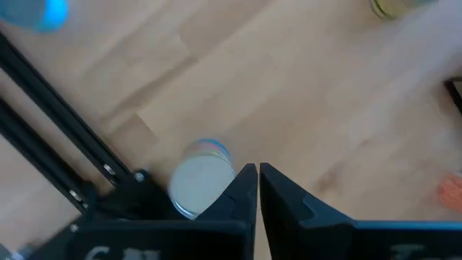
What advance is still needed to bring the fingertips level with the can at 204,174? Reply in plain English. 10.1 centimeters in the pointing direction.
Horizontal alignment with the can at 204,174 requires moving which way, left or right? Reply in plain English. Left, no doubt.
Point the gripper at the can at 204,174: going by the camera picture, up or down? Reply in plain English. Down, in the camera frame.
